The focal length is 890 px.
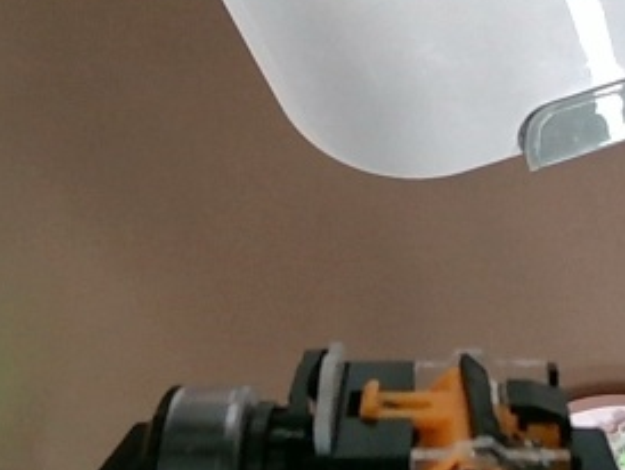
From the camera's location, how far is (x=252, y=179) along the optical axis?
56.0 centimetres

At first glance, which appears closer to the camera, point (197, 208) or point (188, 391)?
point (188, 391)

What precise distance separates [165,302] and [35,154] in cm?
14.4

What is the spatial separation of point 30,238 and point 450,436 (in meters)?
0.501

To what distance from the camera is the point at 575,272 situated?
619 millimetres

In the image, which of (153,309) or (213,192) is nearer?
(213,192)

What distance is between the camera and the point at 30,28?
19.30 inches

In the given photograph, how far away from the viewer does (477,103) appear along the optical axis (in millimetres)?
343

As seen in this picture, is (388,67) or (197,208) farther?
(197,208)

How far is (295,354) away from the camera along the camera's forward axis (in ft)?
2.220

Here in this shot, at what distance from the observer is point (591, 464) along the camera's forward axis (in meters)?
0.139

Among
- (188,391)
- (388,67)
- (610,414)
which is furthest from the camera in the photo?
(610,414)

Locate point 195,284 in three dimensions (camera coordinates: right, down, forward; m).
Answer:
(-0.078, 0.032, 0.624)

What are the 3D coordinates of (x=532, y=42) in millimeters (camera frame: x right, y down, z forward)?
(83, -73, 324)

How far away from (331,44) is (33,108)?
26.0cm

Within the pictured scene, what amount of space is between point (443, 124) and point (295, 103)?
0.196ft

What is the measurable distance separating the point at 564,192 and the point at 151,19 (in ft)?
0.921

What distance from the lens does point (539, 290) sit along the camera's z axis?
24.87 inches

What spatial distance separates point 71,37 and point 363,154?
0.706 ft

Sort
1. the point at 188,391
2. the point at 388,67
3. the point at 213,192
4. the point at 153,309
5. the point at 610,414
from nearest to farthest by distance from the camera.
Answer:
1. the point at 188,391
2. the point at 388,67
3. the point at 213,192
4. the point at 153,309
5. the point at 610,414

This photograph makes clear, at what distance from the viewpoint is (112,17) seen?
48.5 centimetres

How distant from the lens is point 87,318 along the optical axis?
0.647 m

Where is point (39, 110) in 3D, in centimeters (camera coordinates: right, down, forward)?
(-15.6, -7.3, 52.8)
